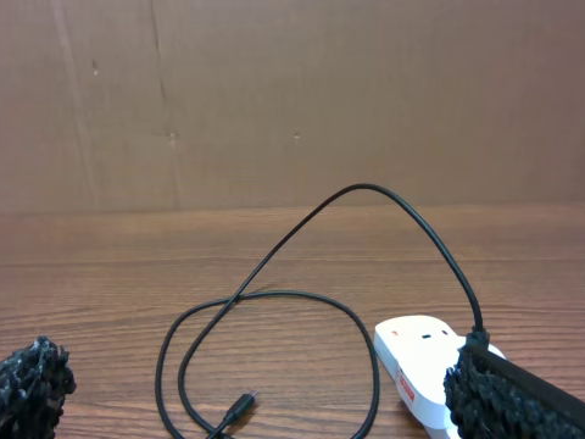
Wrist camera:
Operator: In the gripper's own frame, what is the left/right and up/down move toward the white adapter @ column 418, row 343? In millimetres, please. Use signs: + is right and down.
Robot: (123, 152)
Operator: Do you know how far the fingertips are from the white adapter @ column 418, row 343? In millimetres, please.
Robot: 263
